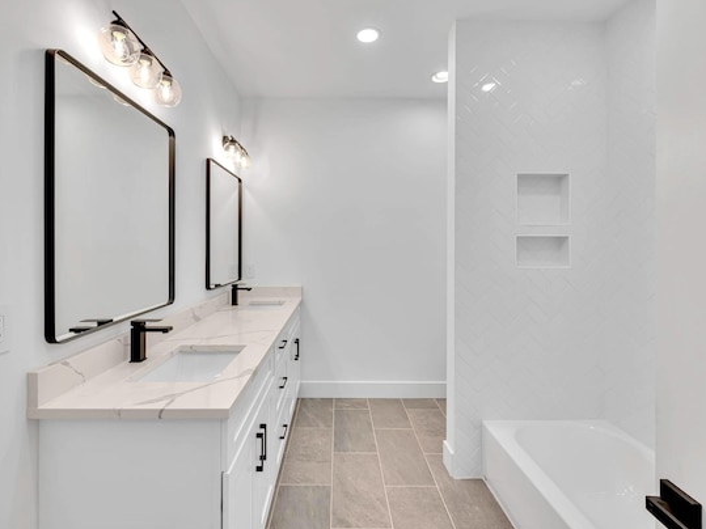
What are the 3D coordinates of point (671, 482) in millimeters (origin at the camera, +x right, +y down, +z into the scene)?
(458, 315, 650)

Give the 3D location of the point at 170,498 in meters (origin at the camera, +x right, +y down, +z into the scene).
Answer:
(-0.52, 0.66, 1.21)

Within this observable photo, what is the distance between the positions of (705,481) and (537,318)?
2102 mm

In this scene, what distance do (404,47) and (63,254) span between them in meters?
2.48

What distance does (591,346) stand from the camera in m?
2.61

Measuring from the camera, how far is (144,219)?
6.29ft

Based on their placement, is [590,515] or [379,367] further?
[379,367]

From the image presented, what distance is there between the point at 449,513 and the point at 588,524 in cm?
73

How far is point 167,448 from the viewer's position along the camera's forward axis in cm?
121

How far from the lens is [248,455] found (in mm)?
1544

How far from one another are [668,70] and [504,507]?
2.20 metres

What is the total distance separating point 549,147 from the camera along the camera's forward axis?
2.58 metres

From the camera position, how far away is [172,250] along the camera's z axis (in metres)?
2.21

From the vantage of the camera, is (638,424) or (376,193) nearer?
(638,424)

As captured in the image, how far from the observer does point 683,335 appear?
0.62 meters

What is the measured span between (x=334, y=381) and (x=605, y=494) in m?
2.13

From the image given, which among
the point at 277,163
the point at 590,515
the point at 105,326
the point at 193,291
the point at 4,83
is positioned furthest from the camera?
the point at 277,163

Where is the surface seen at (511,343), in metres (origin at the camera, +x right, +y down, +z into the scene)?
(0.92, 0.46, 2.58)

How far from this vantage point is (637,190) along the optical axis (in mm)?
2410

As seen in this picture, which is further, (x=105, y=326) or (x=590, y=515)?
(x=590, y=515)

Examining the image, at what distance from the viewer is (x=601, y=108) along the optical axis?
2598 millimetres

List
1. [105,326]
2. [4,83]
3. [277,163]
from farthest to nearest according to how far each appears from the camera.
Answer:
[277,163] > [105,326] > [4,83]

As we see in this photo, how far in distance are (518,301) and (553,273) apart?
0.86ft
